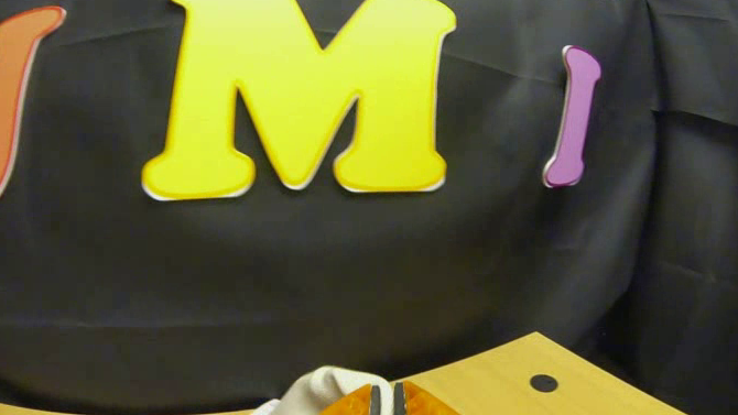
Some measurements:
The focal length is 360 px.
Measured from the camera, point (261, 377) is 0.40m away.
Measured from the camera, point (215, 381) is 0.37m away.
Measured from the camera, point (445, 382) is 0.49m away.
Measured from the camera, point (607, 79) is 0.54m away.
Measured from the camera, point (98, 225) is 0.29m away.
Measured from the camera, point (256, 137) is 0.34m away.
